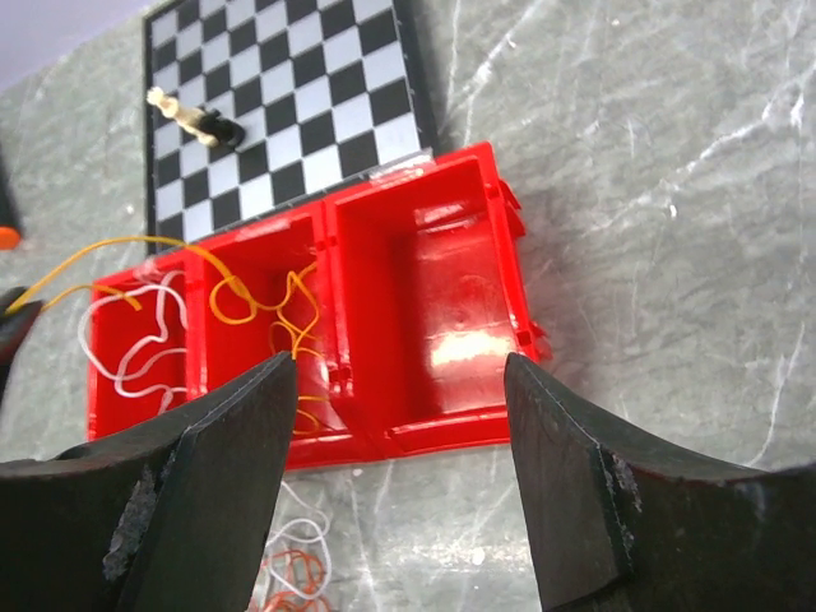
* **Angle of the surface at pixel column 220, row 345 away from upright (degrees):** 3°
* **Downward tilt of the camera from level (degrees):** 63°
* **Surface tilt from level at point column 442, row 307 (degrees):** 2°
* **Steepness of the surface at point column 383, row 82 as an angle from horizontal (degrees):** 0°
